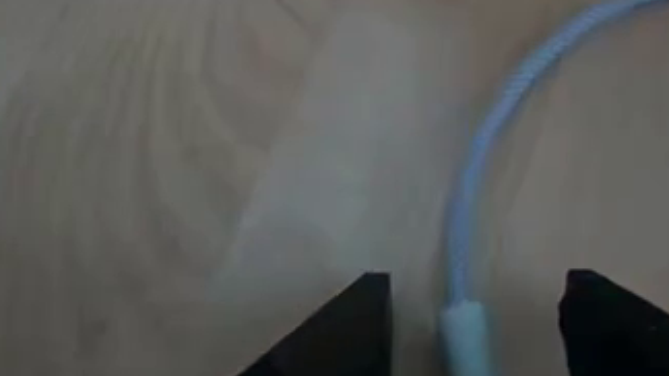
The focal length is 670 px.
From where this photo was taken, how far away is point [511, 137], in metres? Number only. 0.116
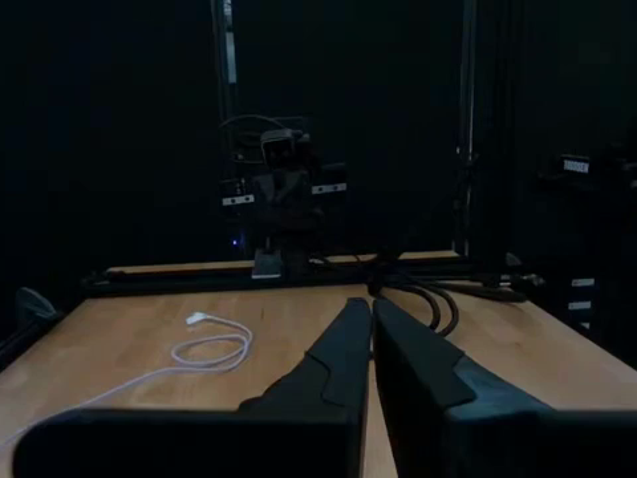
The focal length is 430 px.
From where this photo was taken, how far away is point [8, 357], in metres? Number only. 0.532
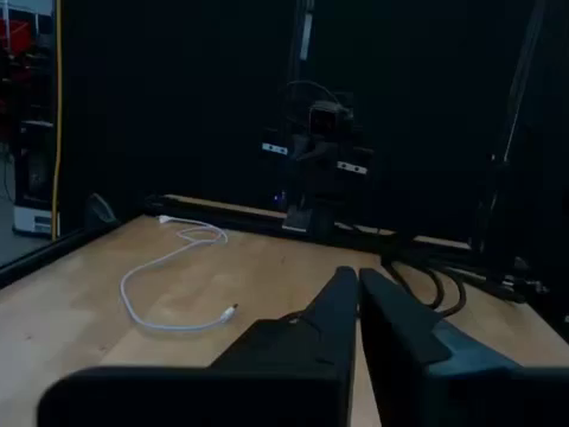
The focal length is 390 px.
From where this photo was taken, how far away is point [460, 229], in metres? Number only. 1.091
